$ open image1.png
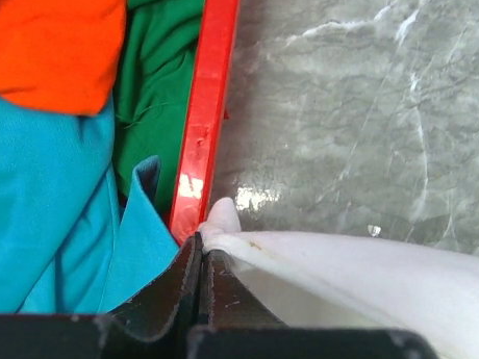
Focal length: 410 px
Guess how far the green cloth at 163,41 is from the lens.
Roughly 22.3 cm
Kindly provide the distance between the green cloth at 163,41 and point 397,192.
Roughly 15.5 cm
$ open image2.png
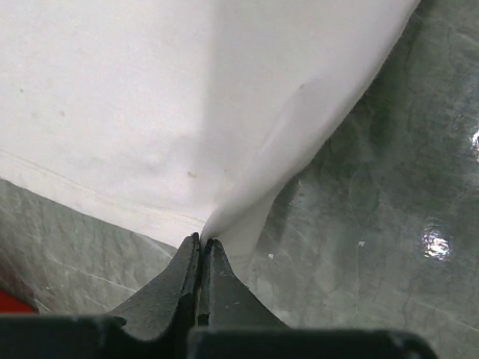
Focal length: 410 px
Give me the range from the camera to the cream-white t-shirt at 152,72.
Roughly 18.8 cm
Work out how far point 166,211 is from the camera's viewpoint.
Roughly 21.4 cm
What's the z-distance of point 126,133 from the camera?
Roughly 20.6 cm
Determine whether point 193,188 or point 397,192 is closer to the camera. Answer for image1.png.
Point 193,188
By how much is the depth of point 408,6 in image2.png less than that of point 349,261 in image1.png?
5.8 cm
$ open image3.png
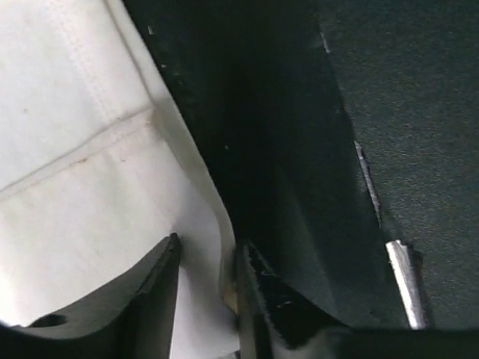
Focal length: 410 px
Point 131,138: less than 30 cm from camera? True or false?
True
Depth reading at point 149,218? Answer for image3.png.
Roughly 15.2 cm
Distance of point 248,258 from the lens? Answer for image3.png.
Roughly 12.1 cm
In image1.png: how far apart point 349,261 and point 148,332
Roughly 14.7 cm
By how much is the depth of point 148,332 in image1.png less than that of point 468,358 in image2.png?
11.1 cm
